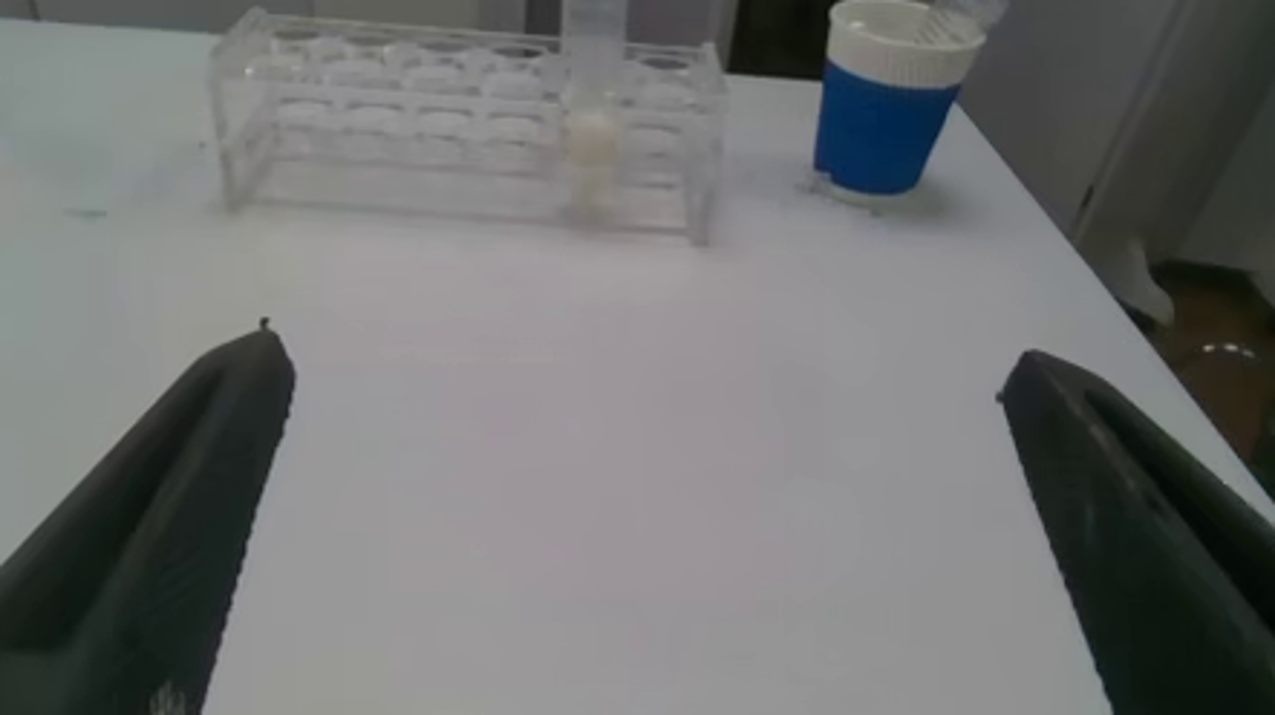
[request] Suppose I mirror this picture across its horizontal axis. Would the cup at x=895, y=76 then appear on the right or left?
A) right
B) left
[reply] A)
[request] Suppose the arm on whichever side of the frame is closer handles the test tube at x=970, y=4. Is that the right-side arm?
A) yes
B) no
[reply] A)
[request] Would the test x > width / 2 evaluate to true for the cup at x=895, y=76?
A) no
B) yes
[reply] B)
